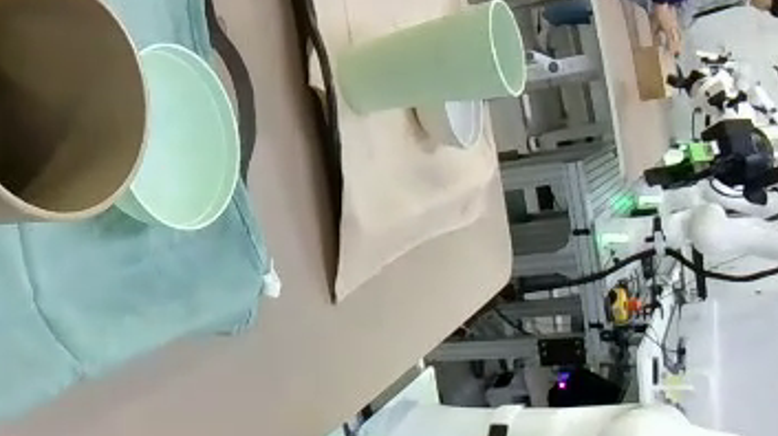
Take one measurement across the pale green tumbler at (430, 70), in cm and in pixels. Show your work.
True size ~ 7.1 cm
Edges: (425, 23), (434, 102)
Apparent size = sqrt((434 - 425)**2 + (102 - 23)**2) = 80 px
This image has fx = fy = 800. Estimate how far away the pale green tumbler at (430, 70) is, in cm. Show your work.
Depth = focal length * true size / apparent size = 800 * 7.1 / 80 = 71.0 cm
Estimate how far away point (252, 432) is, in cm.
59.4
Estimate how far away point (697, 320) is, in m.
2.364
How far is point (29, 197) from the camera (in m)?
0.307
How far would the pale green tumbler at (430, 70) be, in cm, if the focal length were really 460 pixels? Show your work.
Depth = focal length * true size / apparent size = 460 * 7.1 / 80 = 40.8 cm
